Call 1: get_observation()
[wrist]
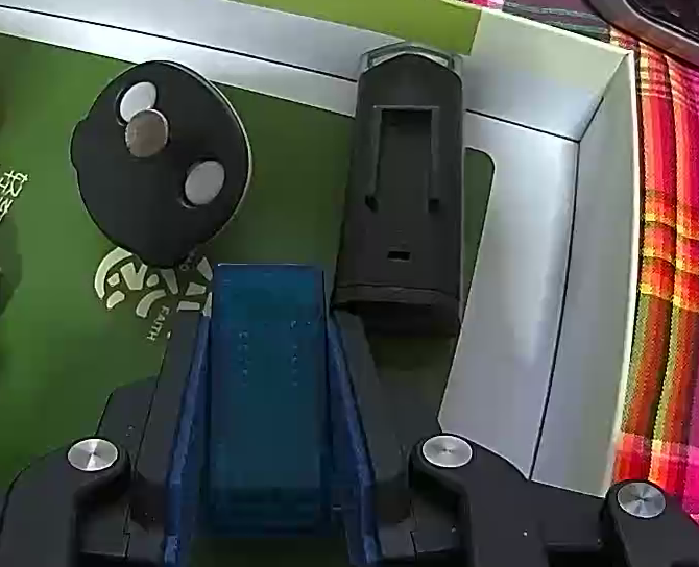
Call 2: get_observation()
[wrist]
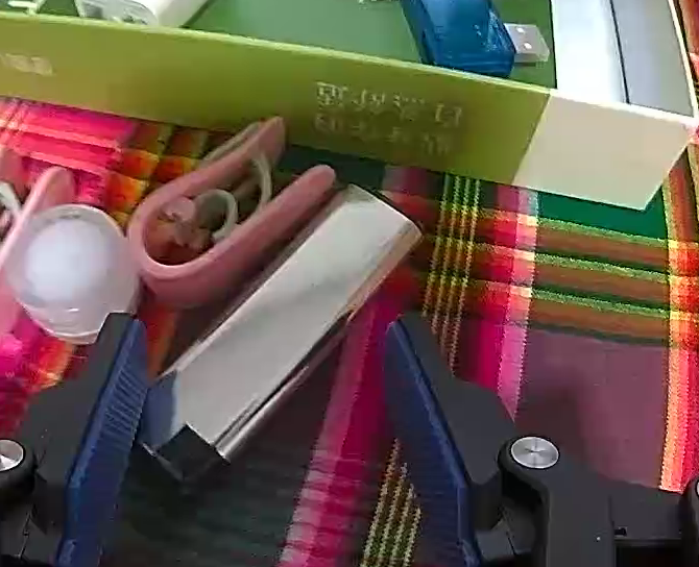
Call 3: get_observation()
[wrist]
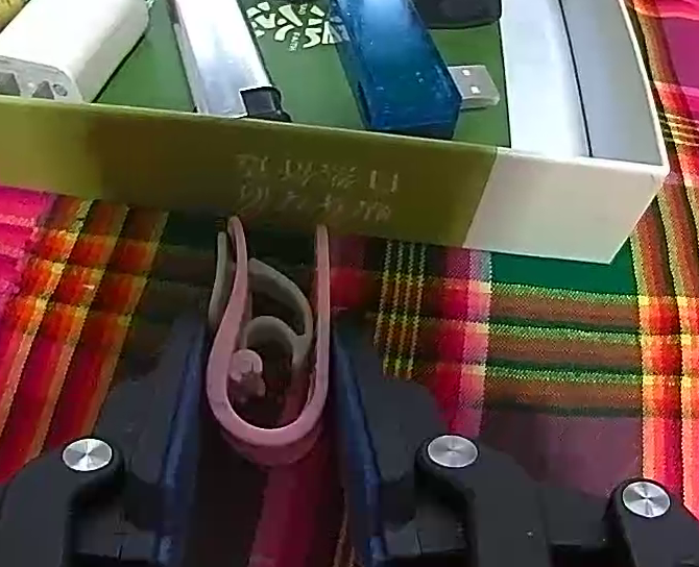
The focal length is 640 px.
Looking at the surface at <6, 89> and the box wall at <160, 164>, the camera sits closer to the box wall at <160, 164>.
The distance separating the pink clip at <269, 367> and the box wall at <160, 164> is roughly 4.8 centimetres.
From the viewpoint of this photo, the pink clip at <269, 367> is 12.1 centimetres away.
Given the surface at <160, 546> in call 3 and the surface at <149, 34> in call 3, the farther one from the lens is the surface at <149, 34> in call 3.
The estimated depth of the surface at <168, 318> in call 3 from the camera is 13.4 centimetres.
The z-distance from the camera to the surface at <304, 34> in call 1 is 15.2 centimetres.
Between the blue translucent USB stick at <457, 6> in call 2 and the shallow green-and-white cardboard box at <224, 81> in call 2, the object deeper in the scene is the blue translucent USB stick.
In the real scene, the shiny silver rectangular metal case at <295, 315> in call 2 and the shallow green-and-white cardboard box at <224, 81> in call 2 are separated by 5.6 centimetres, point to point.
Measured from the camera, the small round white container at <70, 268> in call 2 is 12.3 centimetres away.
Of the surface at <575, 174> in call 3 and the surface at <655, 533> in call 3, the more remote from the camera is the surface at <575, 174> in call 3.
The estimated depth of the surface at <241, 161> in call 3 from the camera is 12.5 centimetres.
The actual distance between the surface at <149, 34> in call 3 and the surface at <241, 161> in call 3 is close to 7.9 centimetres.
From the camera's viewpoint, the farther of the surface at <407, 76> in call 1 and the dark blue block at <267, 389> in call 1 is the surface at <407, 76> in call 1.
